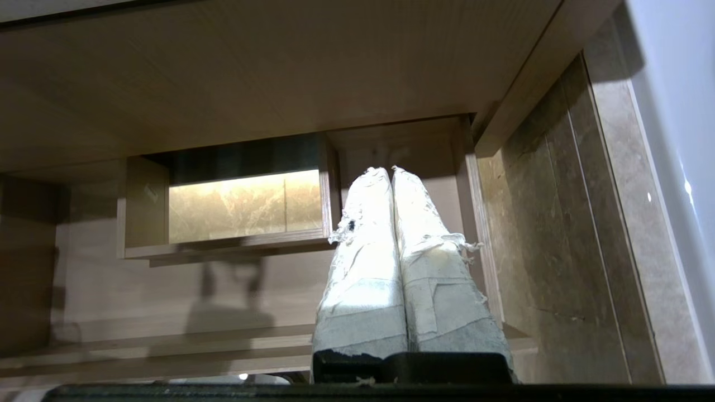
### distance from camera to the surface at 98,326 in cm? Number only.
77.5

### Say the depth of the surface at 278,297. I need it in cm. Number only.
74.8

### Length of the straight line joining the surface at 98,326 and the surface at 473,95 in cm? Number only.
88.8

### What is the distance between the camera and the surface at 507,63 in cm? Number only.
43.0

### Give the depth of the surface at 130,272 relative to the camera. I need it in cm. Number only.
78.9

